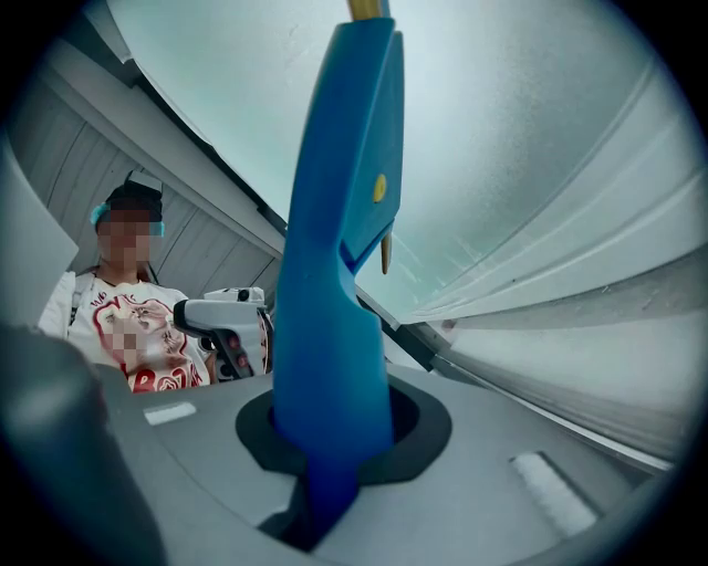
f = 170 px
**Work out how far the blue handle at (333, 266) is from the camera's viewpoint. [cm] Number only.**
6.1

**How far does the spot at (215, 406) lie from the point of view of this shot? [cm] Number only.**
4.7

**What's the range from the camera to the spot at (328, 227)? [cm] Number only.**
6.2

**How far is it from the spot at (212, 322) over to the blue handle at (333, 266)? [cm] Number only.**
14.9

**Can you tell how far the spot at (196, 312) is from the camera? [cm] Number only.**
11.9

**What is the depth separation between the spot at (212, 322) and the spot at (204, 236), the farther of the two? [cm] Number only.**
145.5

